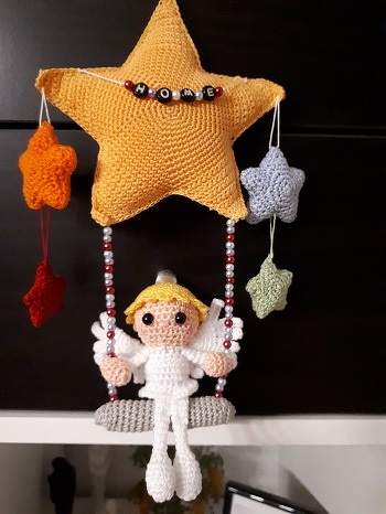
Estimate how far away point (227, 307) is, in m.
0.329
